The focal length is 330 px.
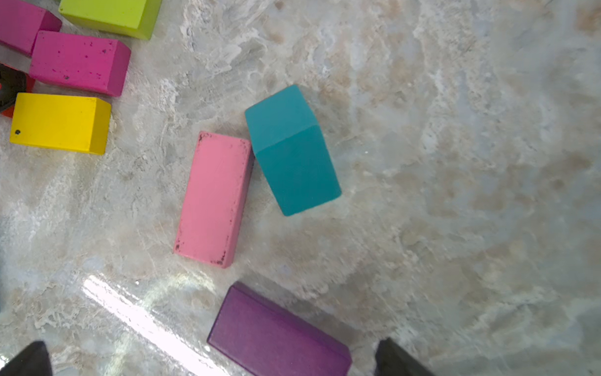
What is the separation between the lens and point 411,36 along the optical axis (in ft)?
0.582

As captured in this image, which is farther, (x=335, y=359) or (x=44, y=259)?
(x=44, y=259)

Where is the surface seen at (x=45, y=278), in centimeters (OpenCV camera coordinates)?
(-15.5, 5.3, 17.5)

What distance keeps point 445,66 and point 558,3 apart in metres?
0.050

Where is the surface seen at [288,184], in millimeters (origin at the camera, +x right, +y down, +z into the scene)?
(-7, -2, 160)

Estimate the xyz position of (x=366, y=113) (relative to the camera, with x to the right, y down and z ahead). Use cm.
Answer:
(3.0, -3.5, 17.6)

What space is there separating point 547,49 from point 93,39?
0.226 m

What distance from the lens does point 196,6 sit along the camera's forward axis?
18.3cm

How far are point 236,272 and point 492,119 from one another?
0.137 meters

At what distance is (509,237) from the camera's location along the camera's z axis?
0.170 metres

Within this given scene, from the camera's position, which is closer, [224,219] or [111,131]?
[224,219]

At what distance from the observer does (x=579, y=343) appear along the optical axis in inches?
6.57

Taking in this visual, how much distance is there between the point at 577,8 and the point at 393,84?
7.8 centimetres

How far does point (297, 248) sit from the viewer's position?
17.3 centimetres

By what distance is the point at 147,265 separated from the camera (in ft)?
0.570

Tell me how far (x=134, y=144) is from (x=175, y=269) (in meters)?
0.073

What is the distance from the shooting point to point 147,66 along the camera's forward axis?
18.2cm

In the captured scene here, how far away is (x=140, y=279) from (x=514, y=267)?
0.177 m

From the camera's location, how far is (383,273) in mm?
171

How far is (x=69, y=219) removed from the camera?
177 mm
